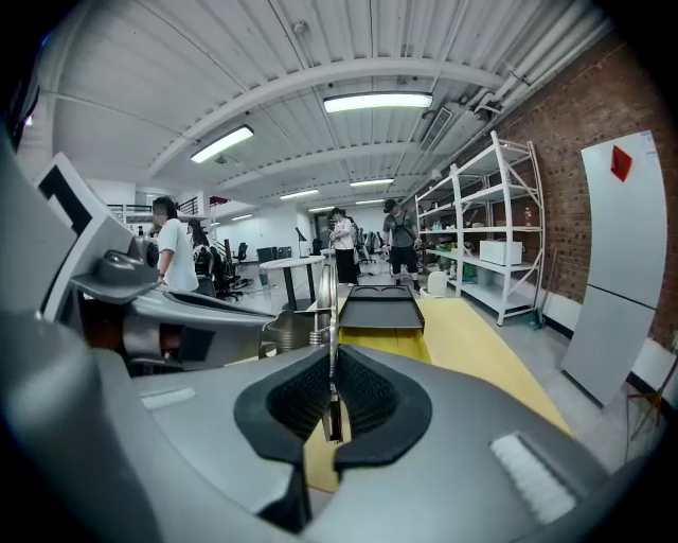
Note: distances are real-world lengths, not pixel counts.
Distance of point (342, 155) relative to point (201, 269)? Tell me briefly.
Best guess: 5.87 meters.

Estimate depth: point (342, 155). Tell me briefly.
Approximately 5.29 meters.

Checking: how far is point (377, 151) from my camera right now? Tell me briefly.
5.08 meters from the camera.

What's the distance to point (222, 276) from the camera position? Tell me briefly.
About 4.67 meters from the camera.

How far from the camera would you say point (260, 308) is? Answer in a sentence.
I'd estimate 4.63 meters.

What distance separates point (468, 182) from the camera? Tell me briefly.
3.95 meters.

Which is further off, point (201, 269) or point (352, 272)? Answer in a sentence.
Point (352, 272) lies farther out.

